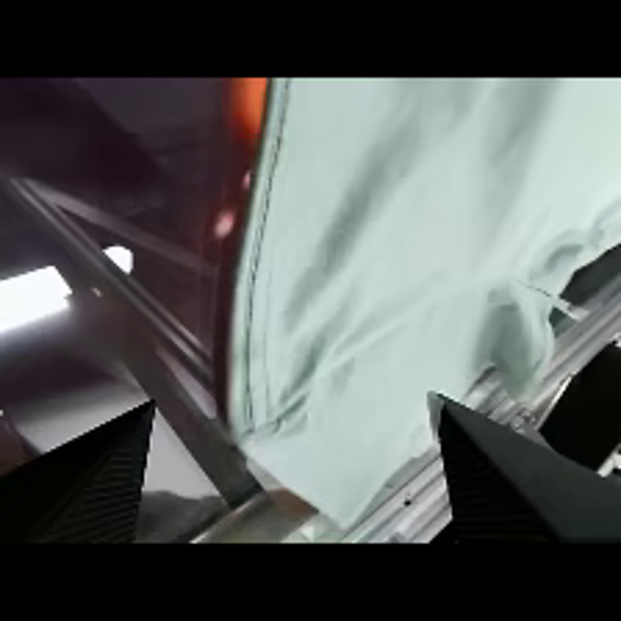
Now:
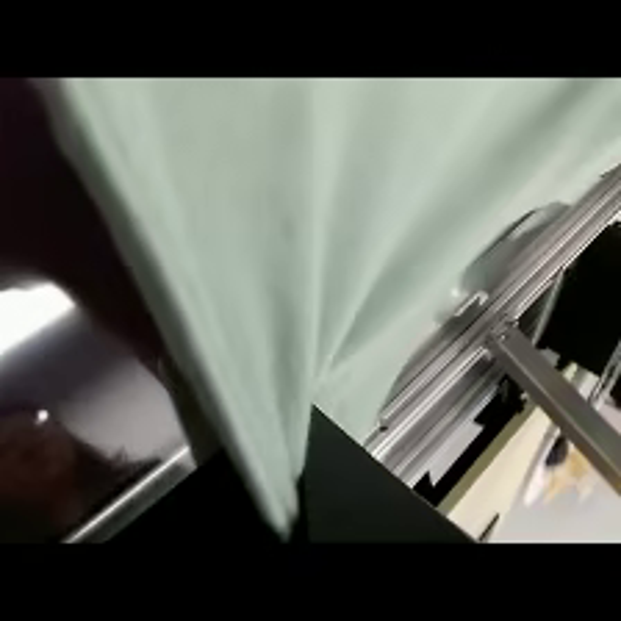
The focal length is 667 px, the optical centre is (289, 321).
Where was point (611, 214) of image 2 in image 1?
[614, 330]
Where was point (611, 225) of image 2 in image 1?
[610, 344]
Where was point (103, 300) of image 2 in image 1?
moved
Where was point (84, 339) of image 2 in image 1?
moved
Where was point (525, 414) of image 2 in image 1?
hidden
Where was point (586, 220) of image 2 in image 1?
[593, 332]
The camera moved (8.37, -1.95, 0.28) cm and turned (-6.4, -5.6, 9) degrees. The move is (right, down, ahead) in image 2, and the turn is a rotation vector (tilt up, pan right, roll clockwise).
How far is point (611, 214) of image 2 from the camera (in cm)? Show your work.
Same point in image 1: (614, 330)
Lens distortion: small
With the camera's turn undone = (614, 330) rotated by (6.4, 5.6, -9) degrees = (693, 194)
Parallax in x = 693 − 611 = 82 px
Pixels from centre = 693 − 289 = 404 px
Depth = (focal length × move right − pixels from centre × move ahead) ÷ parallax = (667 × 8.37 − 404 × 0.28) ÷ 82 = (5582.79 − 113.12) ÷ 82 = 5469.67 ÷ 82 = 66.7 cm
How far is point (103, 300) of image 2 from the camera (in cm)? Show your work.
Same point in image 1: it moved, so can't triangulate
Depth ≈ 22.0 cm
